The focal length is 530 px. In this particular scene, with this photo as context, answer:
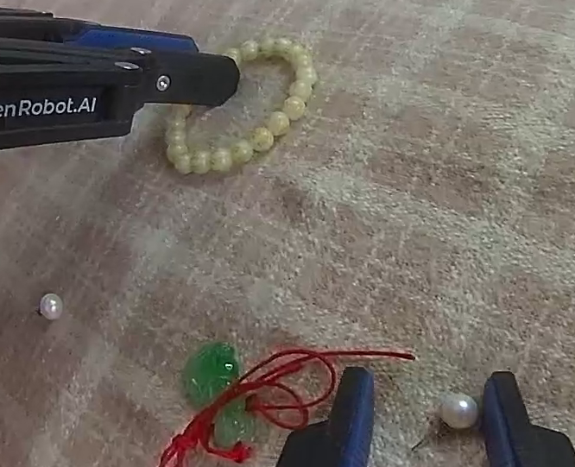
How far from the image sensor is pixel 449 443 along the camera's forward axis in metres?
0.112

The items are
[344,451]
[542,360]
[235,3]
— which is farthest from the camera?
[235,3]

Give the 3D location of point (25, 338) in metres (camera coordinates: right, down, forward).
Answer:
(-0.097, 0.036, 0.175)

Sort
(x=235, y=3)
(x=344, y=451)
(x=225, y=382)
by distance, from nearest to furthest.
(x=344, y=451) < (x=225, y=382) < (x=235, y=3)

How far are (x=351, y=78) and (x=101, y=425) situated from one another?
0.452 feet

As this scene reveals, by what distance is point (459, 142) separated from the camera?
14.9 centimetres

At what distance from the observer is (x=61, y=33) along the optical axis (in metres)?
0.177

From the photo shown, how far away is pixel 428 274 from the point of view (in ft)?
0.438

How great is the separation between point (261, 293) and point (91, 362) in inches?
2.46

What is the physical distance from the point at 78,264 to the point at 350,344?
10.4 centimetres

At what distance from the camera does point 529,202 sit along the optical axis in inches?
5.23

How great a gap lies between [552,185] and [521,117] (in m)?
0.026

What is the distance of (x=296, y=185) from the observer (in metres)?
0.161

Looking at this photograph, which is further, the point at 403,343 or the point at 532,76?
the point at 532,76

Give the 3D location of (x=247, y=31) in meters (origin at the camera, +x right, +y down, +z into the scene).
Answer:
(-0.019, -0.082, 0.208)

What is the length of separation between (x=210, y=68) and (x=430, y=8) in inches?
3.31

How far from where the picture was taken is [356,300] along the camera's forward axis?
0.450 feet

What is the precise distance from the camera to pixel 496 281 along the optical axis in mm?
126

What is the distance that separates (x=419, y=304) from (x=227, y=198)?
7.0cm

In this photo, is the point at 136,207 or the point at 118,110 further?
the point at 136,207

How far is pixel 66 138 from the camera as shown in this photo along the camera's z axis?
117 mm

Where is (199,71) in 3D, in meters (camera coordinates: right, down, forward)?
(-0.032, -0.054, 0.173)

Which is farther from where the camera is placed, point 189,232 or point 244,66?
point 244,66
